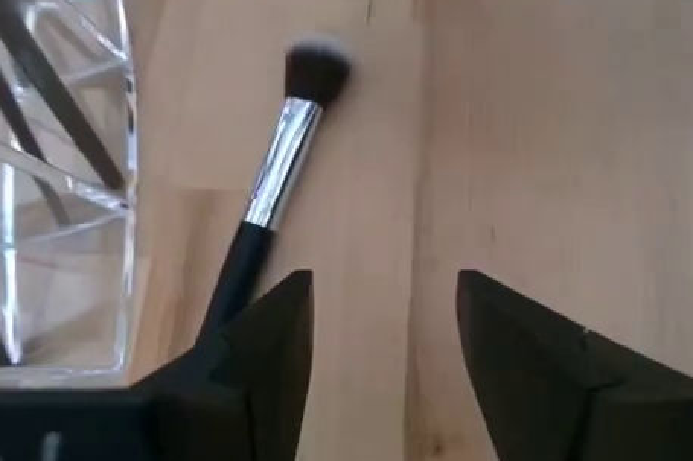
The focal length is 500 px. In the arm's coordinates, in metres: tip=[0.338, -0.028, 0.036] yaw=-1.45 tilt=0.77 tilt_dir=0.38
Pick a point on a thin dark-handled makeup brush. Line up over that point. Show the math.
Thin dark-handled makeup brush: pixel (317, 61)
Spot straight below the gripper: (411, 326)
Gap right in the image ≈ -0.026 m
Gap up in the image ≈ 0.090 m
Image right, in the arm's axes = (cos(yaw), sin(yaw)) = (cos(-1.45), sin(-1.45)) = (0.121, -0.993)
Image up, in the arm's axes = (-sin(yaw), cos(yaw)) = (0.993, 0.121)
Move = gap right × image right + gap up × image up = -0.026 × (0.121, -0.993) + 0.090 × (0.993, 0.121) = (0.086, 0.037) m
Target = tip + move = (0.338, -0.028) + (0.086, 0.037) = (0.424, 0.009) m
Length of the move = √(0.086² + 0.037²) = 0.094 m
Lined up before the move (within 0.02 m)? 0.094 ≥ 0.02, so no
